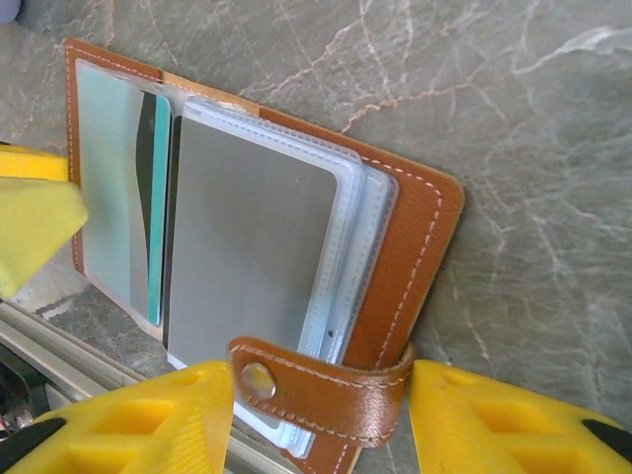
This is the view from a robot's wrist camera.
(1) To get the teal credit card at (x=157, y=227) closer to the gripper, should someone slide it left or right in the camera image?
Solution: Right
(2) So that the arms' paths don't cross, which object should the left-hand arm in the image handle, the teal credit card at (x=157, y=227) or the grey credit card at (x=252, y=256)?
Solution: The teal credit card
